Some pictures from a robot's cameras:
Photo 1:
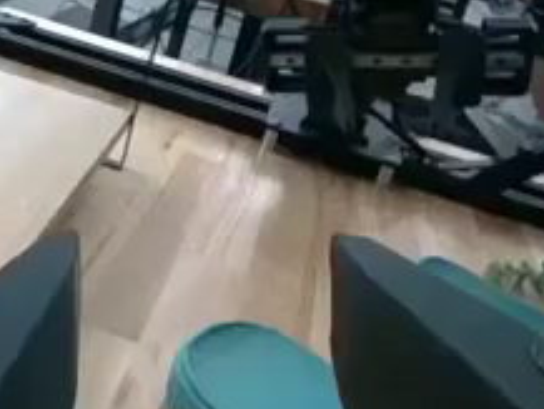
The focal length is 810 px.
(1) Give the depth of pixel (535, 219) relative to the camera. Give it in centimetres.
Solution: 80 cm
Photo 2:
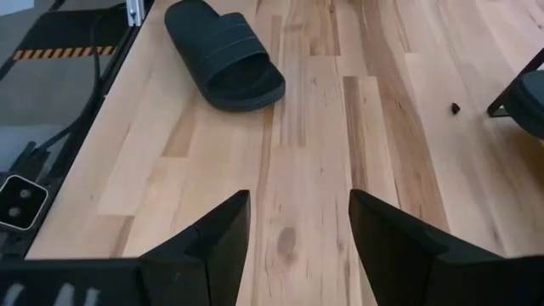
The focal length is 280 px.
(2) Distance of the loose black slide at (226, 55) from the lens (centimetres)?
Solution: 32 cm
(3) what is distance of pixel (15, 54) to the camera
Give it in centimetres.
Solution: 42 cm
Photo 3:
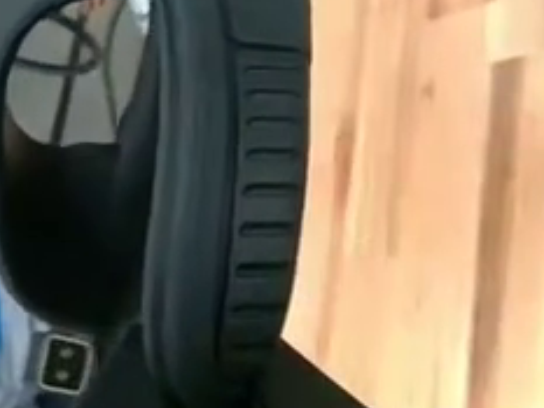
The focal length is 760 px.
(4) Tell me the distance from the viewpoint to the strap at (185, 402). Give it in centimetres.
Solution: 9 cm
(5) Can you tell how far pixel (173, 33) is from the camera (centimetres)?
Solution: 9 cm
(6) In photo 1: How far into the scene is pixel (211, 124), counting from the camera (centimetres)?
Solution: 78 cm
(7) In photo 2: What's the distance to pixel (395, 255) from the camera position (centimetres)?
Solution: 7 cm
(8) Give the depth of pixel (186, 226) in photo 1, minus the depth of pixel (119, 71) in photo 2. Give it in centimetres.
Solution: 18 cm
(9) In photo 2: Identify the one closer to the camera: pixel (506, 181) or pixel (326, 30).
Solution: pixel (506, 181)
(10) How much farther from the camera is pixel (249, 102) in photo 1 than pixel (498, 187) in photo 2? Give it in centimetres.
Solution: 56 cm
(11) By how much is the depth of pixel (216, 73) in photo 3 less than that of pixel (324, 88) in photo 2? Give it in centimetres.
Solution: 27 cm
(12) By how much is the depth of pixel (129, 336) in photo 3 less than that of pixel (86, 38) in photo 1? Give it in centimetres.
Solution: 77 cm
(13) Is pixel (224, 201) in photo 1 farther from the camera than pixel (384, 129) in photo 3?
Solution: yes
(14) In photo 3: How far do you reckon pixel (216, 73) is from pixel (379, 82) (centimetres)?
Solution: 44 cm
